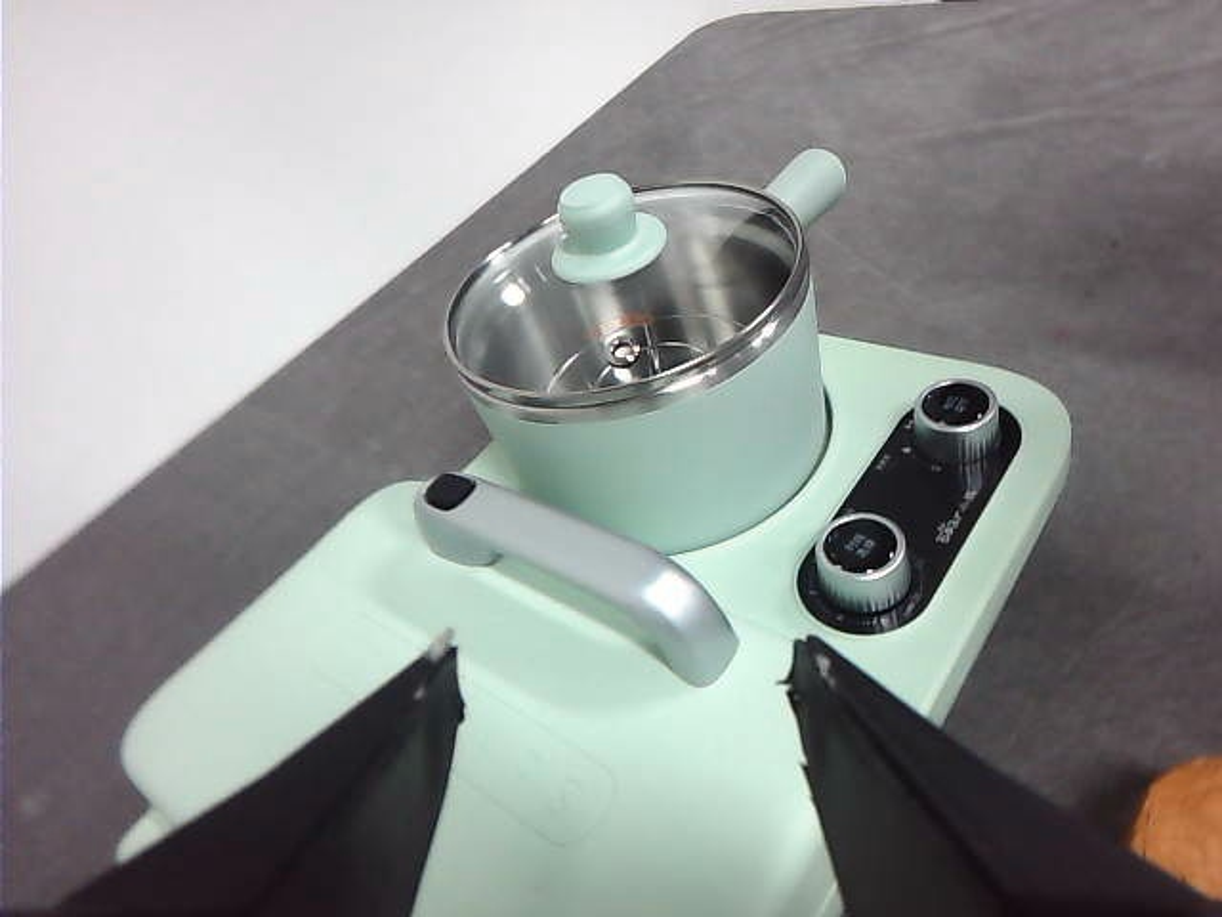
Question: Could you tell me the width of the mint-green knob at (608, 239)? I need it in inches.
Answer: ~1.6 inches

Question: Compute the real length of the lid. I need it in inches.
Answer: ~6.1 inches

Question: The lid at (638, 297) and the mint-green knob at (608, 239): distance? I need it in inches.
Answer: ~1.5 inches

